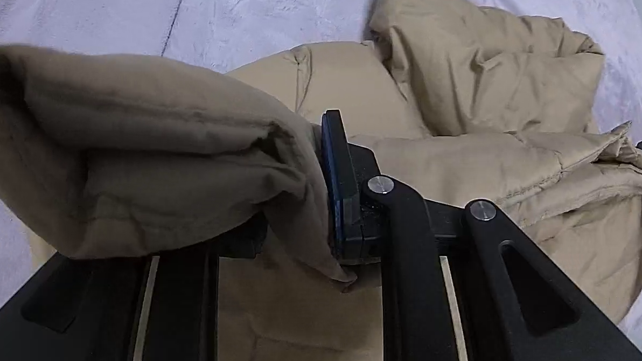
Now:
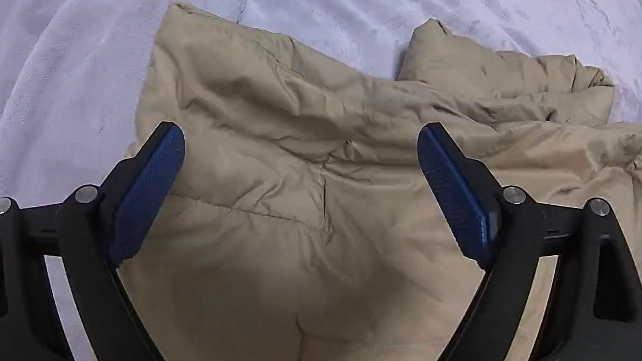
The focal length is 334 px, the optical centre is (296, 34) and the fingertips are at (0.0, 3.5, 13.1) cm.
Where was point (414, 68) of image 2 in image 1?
[386, 12]
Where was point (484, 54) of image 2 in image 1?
[464, 6]
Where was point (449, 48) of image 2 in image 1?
out of view
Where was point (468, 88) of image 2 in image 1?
[446, 36]
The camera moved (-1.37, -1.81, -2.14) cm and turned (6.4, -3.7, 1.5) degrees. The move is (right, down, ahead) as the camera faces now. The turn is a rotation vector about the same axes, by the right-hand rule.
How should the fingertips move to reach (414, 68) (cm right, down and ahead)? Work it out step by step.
Match in image 1: (386, 12)
Lens distortion: too large to triangulate
Depth ≈ 24.0 cm
Right of the camera ≈ 8.9 cm
Down from the camera ≈ 2.6 cm
Offset = (right, down, depth) - fingertips = (8.9, 2.6, 24.0) - (0.0, 3.5, 13.1) = (8.9, -0.9, 10.9) cm
If I closed now, would that point be between the fingertips? no
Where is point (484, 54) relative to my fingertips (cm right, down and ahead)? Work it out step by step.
Match in image 1: (464, 6)
Lens distortion: too large to triangulate
Depth ≈ 24.9 cm
Right of the camera ≈ 15.8 cm
Down from the camera ≈ 1.7 cm
Offset = (right, down, depth) - fingertips = (15.8, 1.7, 24.9) - (0.0, 3.5, 13.1) = (15.8, -1.8, 11.8) cm
If I closed now, would that point be between the fingertips? no
